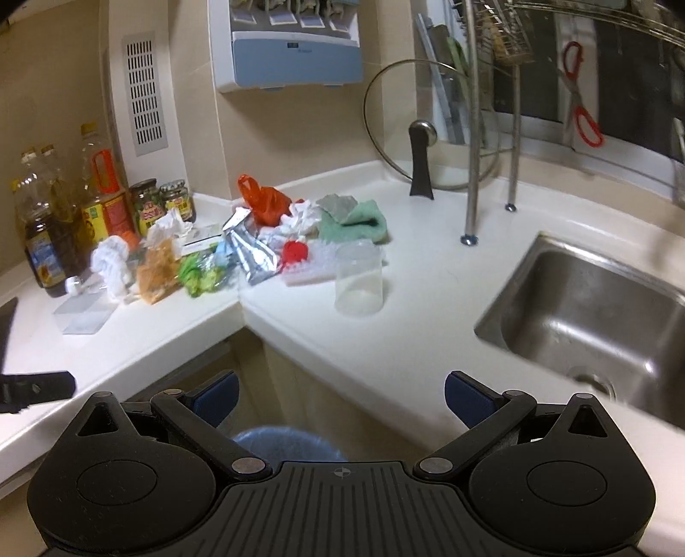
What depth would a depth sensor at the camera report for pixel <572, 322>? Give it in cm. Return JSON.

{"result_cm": 51.4}

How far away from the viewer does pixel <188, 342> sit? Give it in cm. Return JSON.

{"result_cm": 33.4}

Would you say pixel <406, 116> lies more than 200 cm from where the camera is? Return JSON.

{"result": false}

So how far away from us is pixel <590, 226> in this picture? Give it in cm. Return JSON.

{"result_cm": 49.8}

